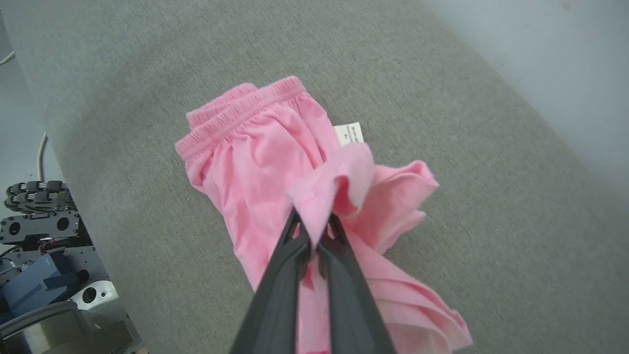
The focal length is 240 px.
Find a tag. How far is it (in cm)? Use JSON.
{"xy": [348, 132], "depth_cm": 24.6}
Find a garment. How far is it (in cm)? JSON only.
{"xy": [269, 165], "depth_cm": 20.5}
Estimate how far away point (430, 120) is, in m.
0.262
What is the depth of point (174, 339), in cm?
22.2
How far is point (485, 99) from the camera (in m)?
0.279
